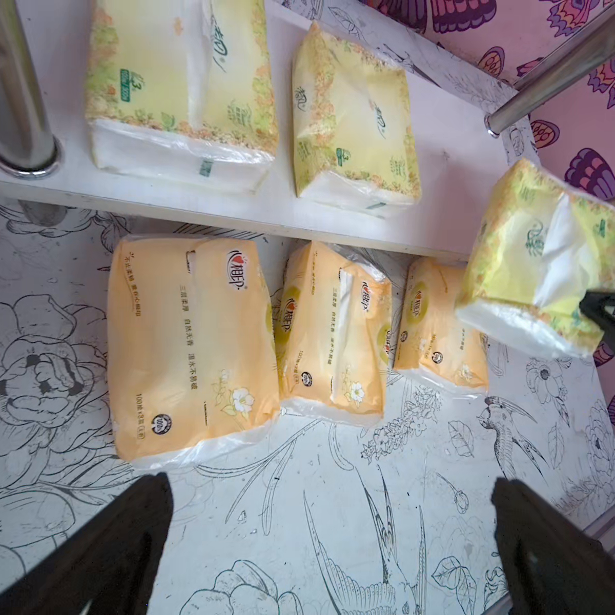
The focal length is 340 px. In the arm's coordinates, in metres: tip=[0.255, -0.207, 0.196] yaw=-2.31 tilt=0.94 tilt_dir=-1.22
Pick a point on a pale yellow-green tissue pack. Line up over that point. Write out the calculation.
Pale yellow-green tissue pack: at (180, 93)
Going straight down, the gripper lands at: (208, 458)
Offset right in the image ≈ -0.050 m
Offset up in the image ≈ 0.172 m
Image right, in the arm's axes = (cos(yaw), sin(yaw)) = (cos(-2.31), sin(-2.31)) = (-0.674, -0.739)
Image up, in the arm's axes = (-sin(yaw), cos(yaw)) = (0.739, -0.674)
Move = offset right * image right + offset up * image up = -0.050 * (-0.674, -0.739) + 0.172 * (0.739, -0.674) = (0.161, -0.079) m
New position = tip + move = (0.255, -0.207) + (0.161, -0.079) = (0.416, -0.286) m
Length of the move = sqrt(0.161^2 + (-0.079)^2) = 0.179 m
Lined up to begin with (within 0.02 m)? 0.179 >= 0.02, so no
